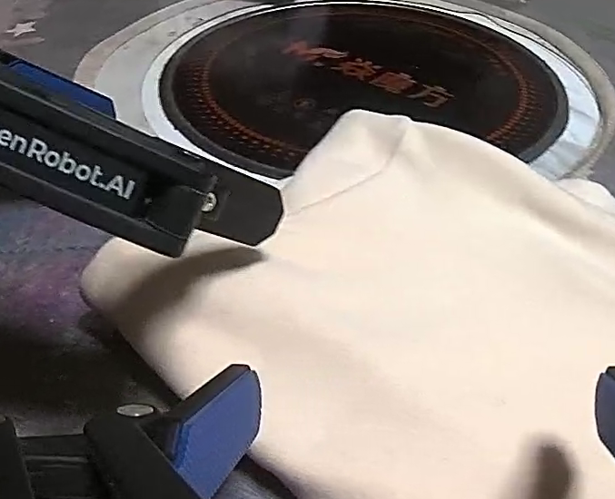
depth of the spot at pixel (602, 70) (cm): 39
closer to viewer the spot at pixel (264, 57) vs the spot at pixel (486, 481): spot at pixel (486, 481)
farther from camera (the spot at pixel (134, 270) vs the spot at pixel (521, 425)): spot at pixel (134, 270)
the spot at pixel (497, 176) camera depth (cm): 25
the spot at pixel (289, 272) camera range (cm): 21
